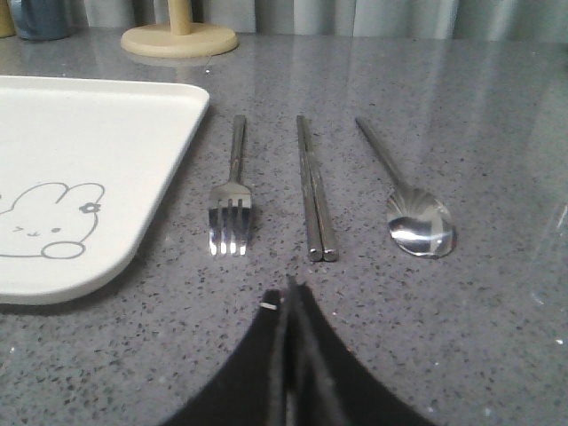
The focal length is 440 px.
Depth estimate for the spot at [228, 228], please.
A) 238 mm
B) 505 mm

A

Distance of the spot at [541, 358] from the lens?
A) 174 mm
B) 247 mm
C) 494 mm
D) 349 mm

A

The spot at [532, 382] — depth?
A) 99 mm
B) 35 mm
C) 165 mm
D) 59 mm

C

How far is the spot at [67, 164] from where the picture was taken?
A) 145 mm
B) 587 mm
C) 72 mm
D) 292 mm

D

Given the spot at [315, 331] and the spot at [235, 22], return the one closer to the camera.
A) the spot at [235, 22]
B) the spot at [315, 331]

B

